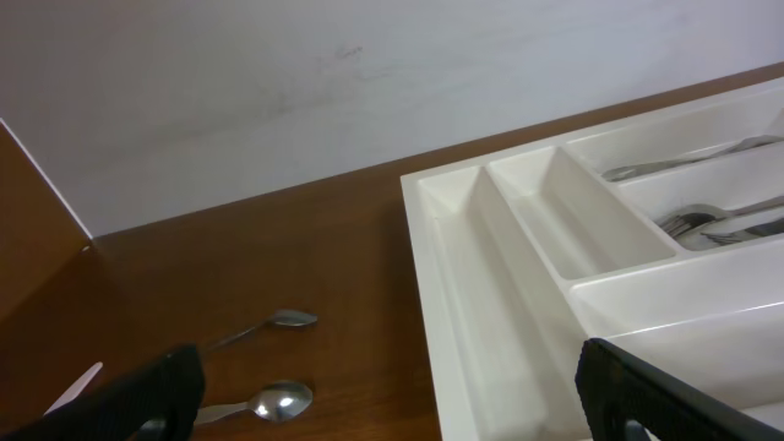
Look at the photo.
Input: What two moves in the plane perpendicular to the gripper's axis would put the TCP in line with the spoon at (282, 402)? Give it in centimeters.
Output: It's 7.9 cm left and 16.9 cm down in the gripper's frame.
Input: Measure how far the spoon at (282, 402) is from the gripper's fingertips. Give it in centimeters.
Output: About 22.6 cm from the spoon at (282, 402).
